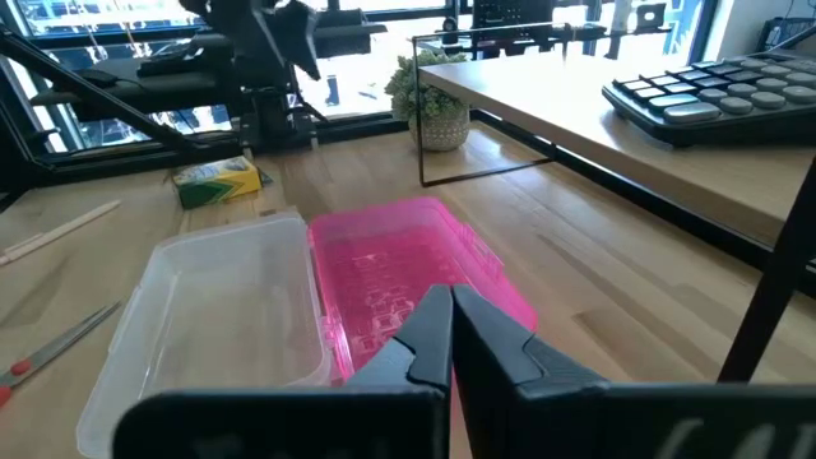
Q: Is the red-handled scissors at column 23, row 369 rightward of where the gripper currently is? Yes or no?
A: No.
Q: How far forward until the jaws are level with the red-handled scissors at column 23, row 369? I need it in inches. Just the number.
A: 5.6
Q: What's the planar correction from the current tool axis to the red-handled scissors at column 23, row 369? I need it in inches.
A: left: 11.3; down: 5.4
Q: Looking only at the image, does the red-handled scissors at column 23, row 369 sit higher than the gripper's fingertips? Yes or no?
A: No.
